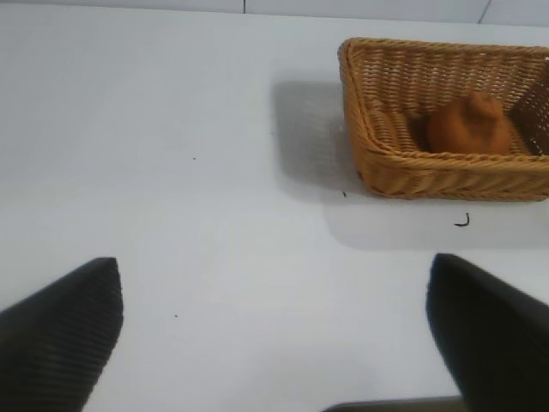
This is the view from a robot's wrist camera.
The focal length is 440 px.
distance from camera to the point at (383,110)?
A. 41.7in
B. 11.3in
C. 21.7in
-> C.
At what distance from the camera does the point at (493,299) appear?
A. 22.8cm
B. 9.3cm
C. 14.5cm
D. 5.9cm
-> B.
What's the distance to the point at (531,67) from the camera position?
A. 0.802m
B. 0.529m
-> B.
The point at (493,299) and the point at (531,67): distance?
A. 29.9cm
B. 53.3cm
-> B.
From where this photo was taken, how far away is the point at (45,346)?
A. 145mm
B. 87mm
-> B.
